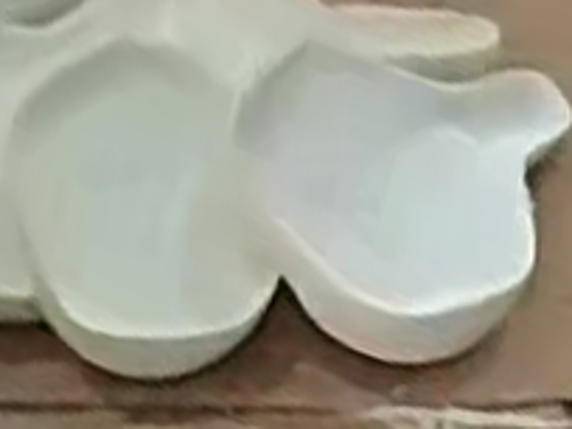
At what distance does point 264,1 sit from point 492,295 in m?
0.30

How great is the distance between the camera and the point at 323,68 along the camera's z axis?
3.639ft

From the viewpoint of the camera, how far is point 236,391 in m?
1.11

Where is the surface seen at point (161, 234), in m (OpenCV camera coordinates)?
(-0.073, 0.012, 1.149)

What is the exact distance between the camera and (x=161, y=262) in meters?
1.14

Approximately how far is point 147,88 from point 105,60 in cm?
3.0

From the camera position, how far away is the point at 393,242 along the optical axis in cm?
108.5

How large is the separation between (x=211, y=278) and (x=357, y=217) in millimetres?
105

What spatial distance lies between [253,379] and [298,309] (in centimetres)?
4.8

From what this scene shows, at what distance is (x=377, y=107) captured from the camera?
1.11 m

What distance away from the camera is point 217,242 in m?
1.14

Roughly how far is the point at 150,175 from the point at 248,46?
119 millimetres

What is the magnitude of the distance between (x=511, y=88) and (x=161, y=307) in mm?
258

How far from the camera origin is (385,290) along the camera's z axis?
3.540ft

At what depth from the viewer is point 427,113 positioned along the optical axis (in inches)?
44.77

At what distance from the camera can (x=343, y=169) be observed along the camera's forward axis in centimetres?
108.1

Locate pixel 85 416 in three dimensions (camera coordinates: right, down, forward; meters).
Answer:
(-0.112, 0.113, 1.104)

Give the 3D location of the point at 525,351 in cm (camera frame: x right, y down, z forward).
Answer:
(13.4, 7.7, 108.1)
